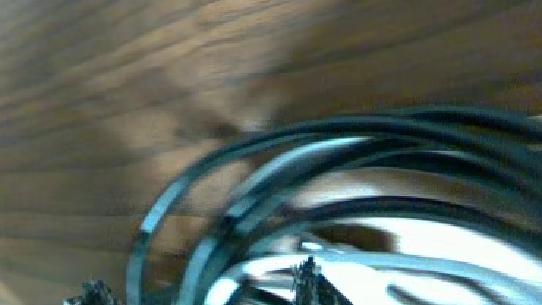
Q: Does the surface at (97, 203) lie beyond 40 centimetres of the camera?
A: No
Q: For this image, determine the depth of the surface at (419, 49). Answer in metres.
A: Looks like 0.116 metres.
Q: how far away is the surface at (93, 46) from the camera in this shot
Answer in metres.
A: 0.158 metres, roughly.
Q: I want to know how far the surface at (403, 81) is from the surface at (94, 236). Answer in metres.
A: Roughly 0.123 metres.
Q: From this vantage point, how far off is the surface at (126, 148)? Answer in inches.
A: The depth is 6.3 inches.
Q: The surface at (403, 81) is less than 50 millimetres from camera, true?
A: No
